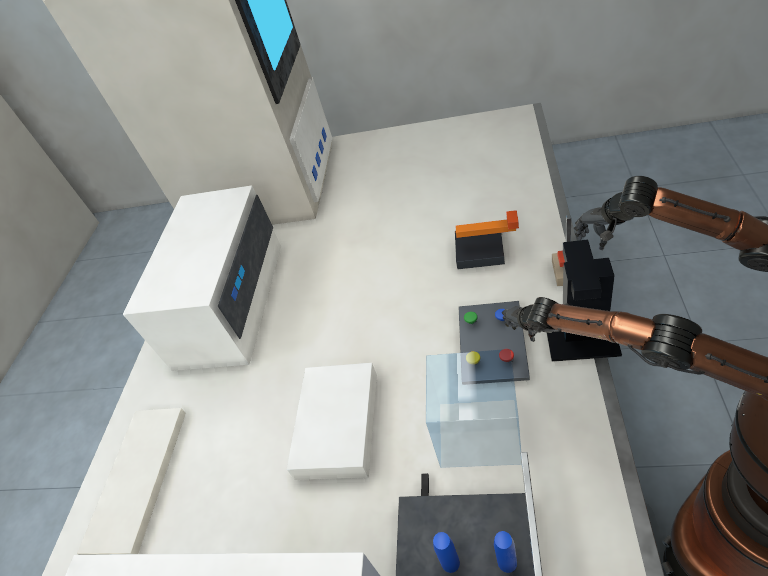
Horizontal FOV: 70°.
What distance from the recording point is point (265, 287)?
2.11 meters

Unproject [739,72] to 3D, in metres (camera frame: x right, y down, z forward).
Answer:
(2.234, -1.354, 3.467)

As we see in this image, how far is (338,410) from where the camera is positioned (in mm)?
1625

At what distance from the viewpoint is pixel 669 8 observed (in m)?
3.22

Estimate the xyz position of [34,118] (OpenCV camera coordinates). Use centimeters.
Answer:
(-254.3, -123.3, 401.4)

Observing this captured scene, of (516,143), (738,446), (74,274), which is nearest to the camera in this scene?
(738,446)

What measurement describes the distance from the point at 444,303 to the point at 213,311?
0.76 m

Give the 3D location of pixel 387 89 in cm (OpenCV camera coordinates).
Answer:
(2.3, -132.7, 368.9)

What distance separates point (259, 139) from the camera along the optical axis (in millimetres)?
2113

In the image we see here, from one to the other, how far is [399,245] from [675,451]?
1450 millimetres

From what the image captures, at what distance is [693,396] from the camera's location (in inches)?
96.79

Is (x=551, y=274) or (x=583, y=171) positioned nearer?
(x=551, y=274)

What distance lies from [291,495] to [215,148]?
1340mm

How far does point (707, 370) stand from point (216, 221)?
1.58 metres

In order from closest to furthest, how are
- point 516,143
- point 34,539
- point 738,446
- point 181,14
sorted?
point 738,446
point 181,14
point 516,143
point 34,539

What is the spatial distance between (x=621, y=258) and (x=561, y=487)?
2007 millimetres

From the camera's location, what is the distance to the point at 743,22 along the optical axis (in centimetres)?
324.8

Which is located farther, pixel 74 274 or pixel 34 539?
pixel 74 274

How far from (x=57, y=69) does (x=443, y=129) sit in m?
2.80

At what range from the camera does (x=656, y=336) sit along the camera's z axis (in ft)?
3.65

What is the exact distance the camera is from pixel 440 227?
2179 mm

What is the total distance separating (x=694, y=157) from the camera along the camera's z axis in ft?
11.53

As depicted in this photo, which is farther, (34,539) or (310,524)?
(34,539)
